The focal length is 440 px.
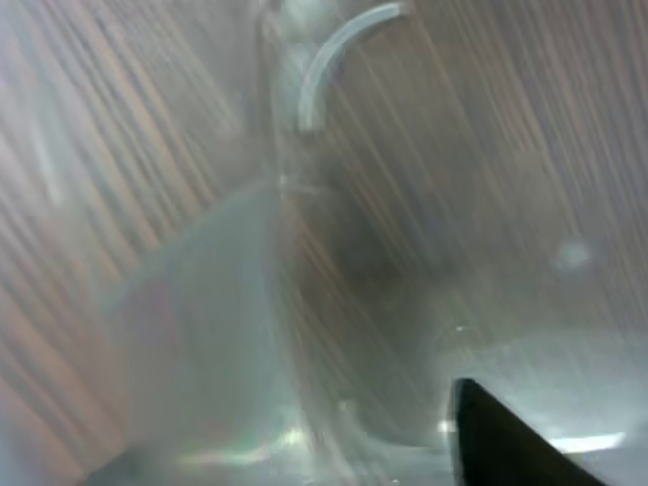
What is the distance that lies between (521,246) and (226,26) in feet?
0.340

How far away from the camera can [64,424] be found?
0.151m

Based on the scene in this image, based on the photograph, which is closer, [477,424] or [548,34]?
[477,424]

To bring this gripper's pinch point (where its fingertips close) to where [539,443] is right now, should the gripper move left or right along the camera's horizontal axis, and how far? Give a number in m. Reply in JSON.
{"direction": "right", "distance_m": 0.028}

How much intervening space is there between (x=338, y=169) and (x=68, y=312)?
94mm

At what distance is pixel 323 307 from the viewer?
0.137m

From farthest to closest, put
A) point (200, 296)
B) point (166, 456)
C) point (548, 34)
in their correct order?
1. point (200, 296)
2. point (548, 34)
3. point (166, 456)

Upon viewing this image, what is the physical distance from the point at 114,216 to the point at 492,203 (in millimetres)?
110

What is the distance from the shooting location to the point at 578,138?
121 mm

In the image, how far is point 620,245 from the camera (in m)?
0.130

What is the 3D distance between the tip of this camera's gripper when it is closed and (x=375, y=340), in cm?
4.8

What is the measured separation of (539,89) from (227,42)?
8.4 cm

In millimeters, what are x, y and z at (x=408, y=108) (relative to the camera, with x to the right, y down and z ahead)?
(23, -37, 119)

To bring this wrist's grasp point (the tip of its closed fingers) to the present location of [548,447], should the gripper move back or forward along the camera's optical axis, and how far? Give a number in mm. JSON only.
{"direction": "back", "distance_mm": 34}

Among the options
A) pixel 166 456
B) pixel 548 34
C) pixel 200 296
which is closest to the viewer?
pixel 166 456

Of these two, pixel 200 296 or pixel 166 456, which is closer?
pixel 166 456

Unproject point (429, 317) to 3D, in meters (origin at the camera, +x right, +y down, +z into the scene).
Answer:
(0.034, 0.024, 0.138)

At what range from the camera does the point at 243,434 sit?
15.2 cm

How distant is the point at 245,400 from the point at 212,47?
0.108 meters

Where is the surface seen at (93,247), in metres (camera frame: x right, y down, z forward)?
(-0.067, 0.001, 0.131)

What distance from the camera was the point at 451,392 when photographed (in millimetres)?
147

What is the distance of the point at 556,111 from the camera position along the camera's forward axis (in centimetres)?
11.8

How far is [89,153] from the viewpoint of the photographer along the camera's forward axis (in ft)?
0.403

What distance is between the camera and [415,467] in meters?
0.157

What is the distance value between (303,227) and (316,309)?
0.027m

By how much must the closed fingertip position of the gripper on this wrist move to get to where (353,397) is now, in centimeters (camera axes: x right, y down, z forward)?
(0.6, 1.8, 5.3)
